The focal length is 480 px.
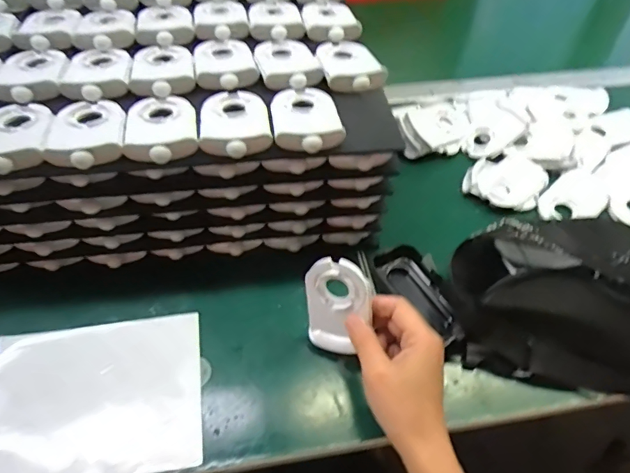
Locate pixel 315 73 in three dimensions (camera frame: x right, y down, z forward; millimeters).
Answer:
(0, -153, 450)

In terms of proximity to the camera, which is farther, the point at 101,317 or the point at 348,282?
the point at 101,317

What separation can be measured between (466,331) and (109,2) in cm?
50.0

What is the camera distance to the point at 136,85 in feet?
1.370

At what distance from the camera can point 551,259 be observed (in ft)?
1.411

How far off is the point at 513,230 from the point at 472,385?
145 millimetres

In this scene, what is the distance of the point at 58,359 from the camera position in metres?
0.400

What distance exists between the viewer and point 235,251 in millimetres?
488

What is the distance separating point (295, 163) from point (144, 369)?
22.0 centimetres

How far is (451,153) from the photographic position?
23.87 inches

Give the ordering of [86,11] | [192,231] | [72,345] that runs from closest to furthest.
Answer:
[72,345], [192,231], [86,11]

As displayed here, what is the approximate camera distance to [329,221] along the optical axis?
1.580 ft

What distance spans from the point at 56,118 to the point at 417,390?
0.359 metres

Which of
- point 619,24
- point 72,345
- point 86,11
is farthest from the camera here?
point 619,24

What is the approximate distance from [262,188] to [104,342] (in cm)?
19.1

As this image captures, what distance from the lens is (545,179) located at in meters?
0.569

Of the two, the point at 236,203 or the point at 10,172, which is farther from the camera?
the point at 236,203

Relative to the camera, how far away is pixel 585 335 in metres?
0.419

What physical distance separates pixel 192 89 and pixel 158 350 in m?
0.236

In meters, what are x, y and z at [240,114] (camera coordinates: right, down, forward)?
(-0.065, -0.108, 0.421)

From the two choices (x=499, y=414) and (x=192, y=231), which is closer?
(x=499, y=414)

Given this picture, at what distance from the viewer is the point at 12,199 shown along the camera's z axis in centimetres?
38.6

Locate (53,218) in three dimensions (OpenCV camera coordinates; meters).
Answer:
(-0.225, -0.015, 0.411)
